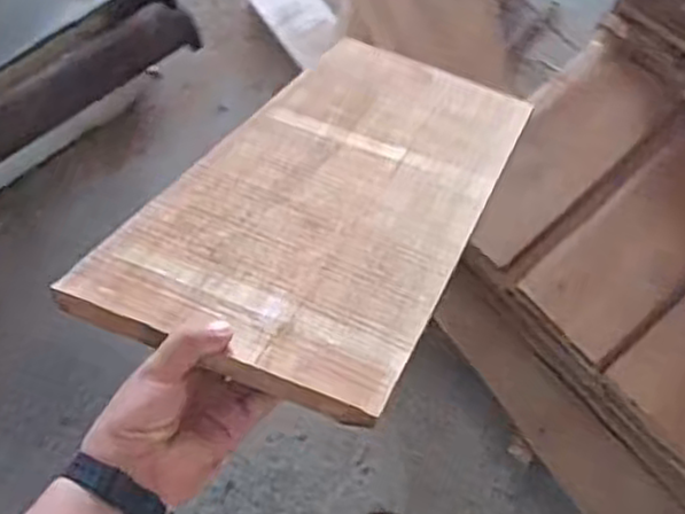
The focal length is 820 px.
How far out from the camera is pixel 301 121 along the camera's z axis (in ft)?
2.587

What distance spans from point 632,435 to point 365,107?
2.796 feet

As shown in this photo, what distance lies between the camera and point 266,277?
620mm

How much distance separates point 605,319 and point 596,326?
20 millimetres

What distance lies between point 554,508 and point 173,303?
41.81 inches

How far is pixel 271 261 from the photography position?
633mm

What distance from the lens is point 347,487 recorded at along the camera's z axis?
1.517 meters

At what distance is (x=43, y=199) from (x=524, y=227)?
1.067 m

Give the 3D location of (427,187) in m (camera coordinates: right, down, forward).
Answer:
(0.076, -0.062, 0.737)

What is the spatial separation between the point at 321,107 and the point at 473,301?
0.720 m

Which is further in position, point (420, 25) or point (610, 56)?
point (420, 25)

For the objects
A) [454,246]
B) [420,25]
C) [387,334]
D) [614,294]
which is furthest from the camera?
[420,25]

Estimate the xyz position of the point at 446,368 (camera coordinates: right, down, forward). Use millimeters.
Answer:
(189, 203, 1485)

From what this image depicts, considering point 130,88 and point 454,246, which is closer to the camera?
point 454,246

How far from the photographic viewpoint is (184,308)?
1.903 ft

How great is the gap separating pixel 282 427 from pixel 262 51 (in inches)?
33.61

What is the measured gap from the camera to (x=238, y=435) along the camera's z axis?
22.73 inches

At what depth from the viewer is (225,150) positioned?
0.741 m

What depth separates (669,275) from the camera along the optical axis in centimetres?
137.1

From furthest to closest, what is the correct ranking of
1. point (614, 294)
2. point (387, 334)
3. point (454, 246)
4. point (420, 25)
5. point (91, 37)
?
point (420, 25)
point (614, 294)
point (91, 37)
point (454, 246)
point (387, 334)

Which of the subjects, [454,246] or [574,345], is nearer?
[454,246]

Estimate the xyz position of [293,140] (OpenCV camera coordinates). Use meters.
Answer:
(-0.045, -0.108, 0.764)

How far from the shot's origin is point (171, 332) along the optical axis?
0.556 metres
